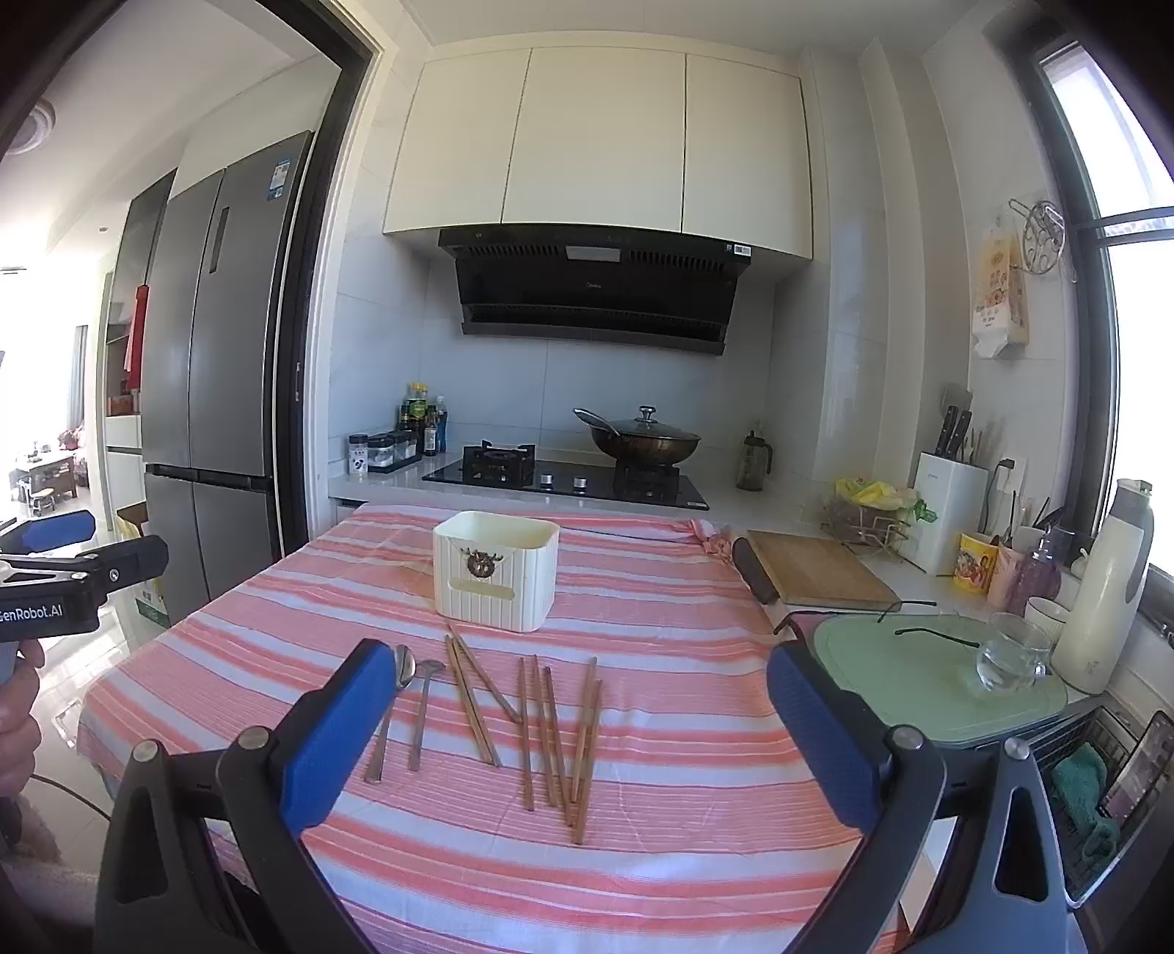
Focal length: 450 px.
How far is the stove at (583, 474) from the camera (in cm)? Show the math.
Real span ≈ 70.6 cm
Edges: (460, 461), (694, 486)
Span in the image = √((694 − 460)² + (486 − 461)²) = 235 px
Distance from the camera = focal length × real span ÷ span in the image = 450 × 70.6 ÷ 235 = 135.2 cm
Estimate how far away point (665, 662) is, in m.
0.554
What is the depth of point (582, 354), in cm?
151.3
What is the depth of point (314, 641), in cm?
50.1
